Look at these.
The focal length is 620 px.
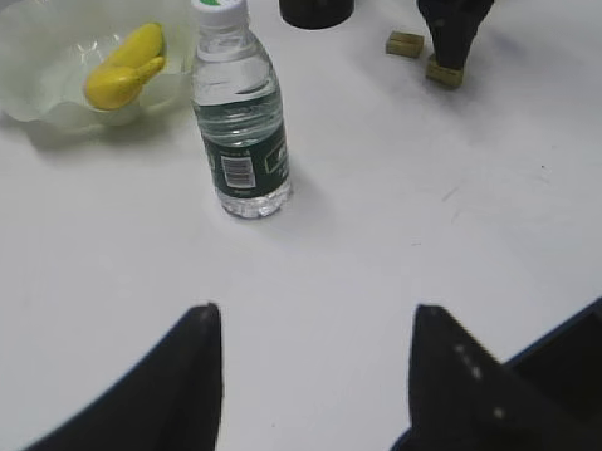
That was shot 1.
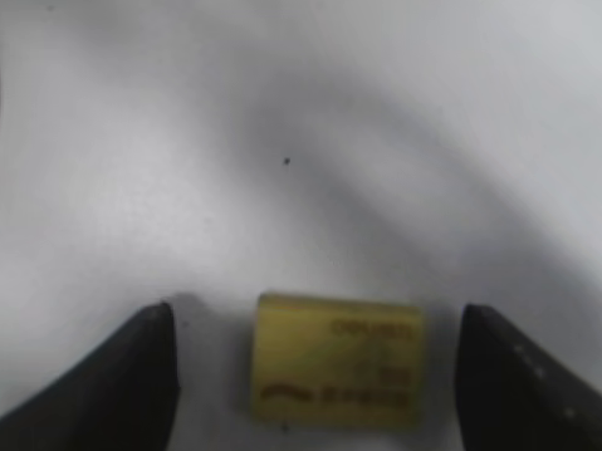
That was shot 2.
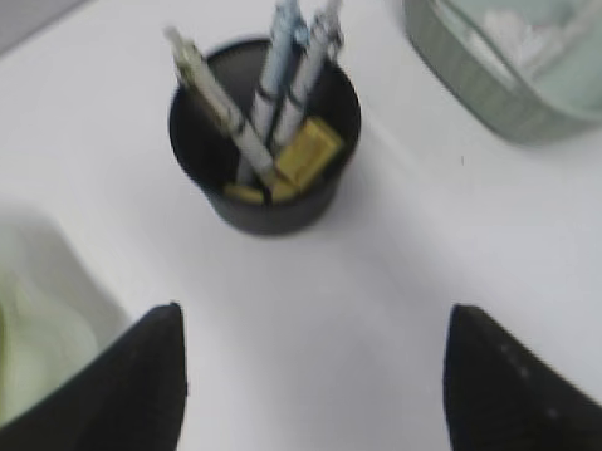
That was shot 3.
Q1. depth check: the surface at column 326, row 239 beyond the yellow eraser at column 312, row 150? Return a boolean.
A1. true

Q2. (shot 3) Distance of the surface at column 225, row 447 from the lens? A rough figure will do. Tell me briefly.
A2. Approximately 34 cm.

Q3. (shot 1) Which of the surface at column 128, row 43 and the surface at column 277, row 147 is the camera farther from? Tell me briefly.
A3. The surface at column 128, row 43 is the farther one.

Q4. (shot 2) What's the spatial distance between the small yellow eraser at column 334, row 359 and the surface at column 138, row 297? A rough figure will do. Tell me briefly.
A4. Around 4 cm, point to point.

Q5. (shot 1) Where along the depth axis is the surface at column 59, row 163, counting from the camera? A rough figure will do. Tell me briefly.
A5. About 52 cm.

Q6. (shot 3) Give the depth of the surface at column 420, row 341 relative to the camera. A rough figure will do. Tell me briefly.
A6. Looks like 35 cm.

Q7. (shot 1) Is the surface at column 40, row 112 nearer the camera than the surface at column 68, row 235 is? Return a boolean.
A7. false

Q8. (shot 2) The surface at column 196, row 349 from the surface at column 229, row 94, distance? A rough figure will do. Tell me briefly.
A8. I get 5 cm.

